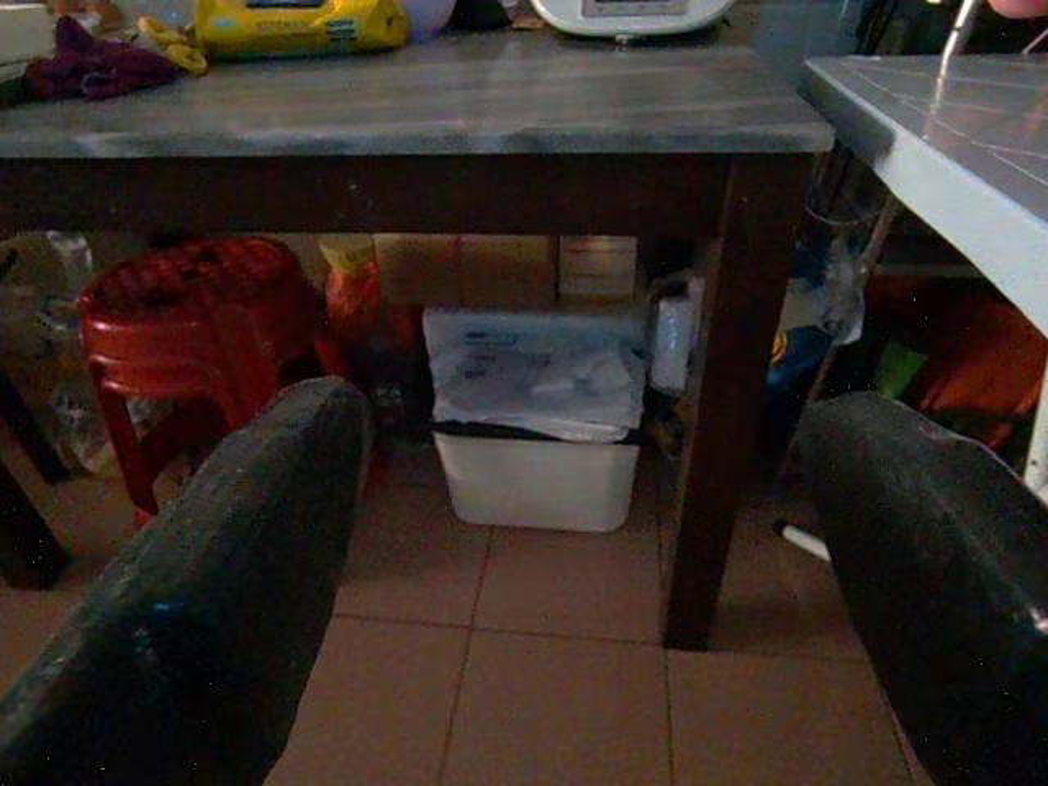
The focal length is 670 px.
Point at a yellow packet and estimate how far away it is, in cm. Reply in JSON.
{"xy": [234, 28], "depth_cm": 79.7}
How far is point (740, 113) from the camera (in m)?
0.536
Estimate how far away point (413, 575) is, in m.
1.044
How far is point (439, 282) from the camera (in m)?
1.128
